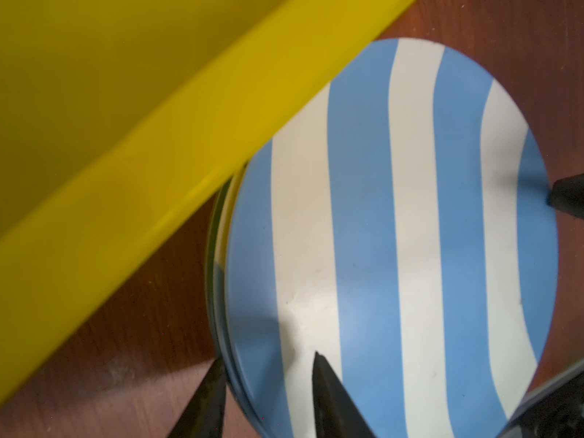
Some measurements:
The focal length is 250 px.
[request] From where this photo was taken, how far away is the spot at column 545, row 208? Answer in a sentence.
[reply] It's roughly 156 mm from the lens.
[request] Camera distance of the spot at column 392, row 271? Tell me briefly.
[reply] 122 mm from the camera.
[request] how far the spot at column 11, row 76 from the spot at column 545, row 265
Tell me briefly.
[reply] Roughly 278 mm.
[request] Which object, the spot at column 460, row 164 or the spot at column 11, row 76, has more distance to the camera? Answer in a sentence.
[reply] It's the spot at column 460, row 164.
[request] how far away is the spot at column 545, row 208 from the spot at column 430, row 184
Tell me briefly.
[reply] About 82 mm, straight-line.
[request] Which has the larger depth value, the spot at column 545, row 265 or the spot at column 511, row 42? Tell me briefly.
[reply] the spot at column 511, row 42
